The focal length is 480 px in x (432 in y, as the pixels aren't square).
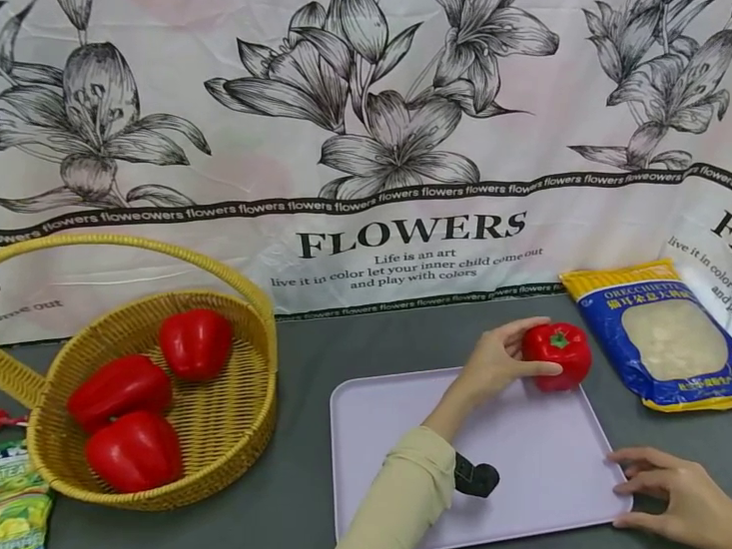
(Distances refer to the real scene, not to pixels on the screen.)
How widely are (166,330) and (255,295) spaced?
7.80 inches

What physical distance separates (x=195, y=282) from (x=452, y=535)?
43.4 cm

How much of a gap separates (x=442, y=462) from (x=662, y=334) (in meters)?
0.399

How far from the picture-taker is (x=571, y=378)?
1.741ft

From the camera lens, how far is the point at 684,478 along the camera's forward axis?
0.399 m

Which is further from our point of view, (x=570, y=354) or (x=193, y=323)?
(x=193, y=323)

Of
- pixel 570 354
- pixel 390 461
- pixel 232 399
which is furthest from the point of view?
pixel 232 399

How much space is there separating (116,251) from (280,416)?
0.283m

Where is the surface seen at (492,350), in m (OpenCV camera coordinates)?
(0.137, 0.090, 0.507)

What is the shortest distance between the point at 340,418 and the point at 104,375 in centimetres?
24.9

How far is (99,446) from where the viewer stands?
49.1cm

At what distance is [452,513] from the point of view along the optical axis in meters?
0.476

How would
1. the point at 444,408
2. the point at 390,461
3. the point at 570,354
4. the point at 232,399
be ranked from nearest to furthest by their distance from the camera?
the point at 390,461, the point at 444,408, the point at 570,354, the point at 232,399

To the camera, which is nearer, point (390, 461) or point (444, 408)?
point (390, 461)

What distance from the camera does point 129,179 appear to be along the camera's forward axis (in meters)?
0.543

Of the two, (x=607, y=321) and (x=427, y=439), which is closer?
(x=427, y=439)

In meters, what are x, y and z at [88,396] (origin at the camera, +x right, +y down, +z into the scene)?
(-0.278, 0.139, 0.530)

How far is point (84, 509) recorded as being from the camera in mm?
516

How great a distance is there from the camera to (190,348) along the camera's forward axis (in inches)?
22.76

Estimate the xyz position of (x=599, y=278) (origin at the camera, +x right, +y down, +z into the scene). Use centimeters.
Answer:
(34.2, 0.6, 67.2)

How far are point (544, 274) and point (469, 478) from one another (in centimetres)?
40.6

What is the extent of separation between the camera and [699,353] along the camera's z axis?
1.863ft

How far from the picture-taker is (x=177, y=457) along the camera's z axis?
1.696ft
